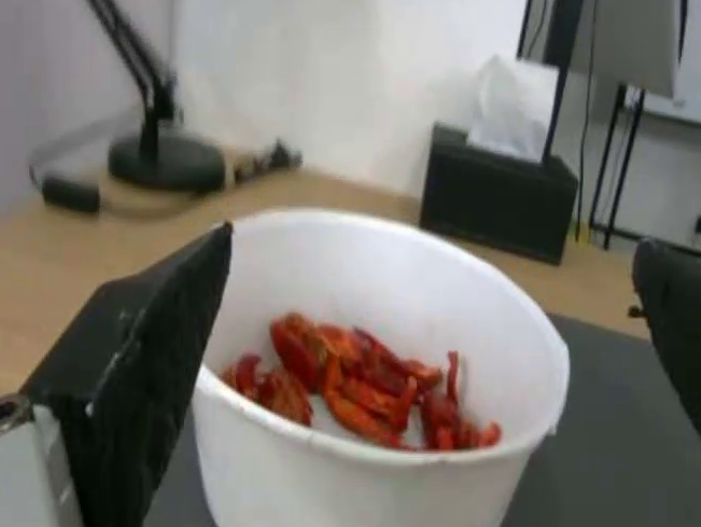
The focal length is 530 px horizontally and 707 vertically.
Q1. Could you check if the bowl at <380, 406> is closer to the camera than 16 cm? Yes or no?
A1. No.

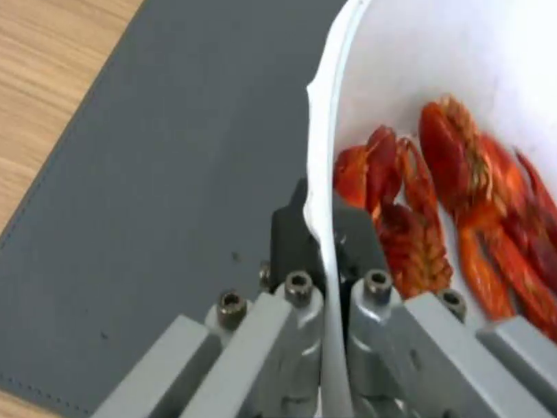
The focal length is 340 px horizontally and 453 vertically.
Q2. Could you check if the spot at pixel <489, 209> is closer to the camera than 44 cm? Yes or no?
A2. Yes.

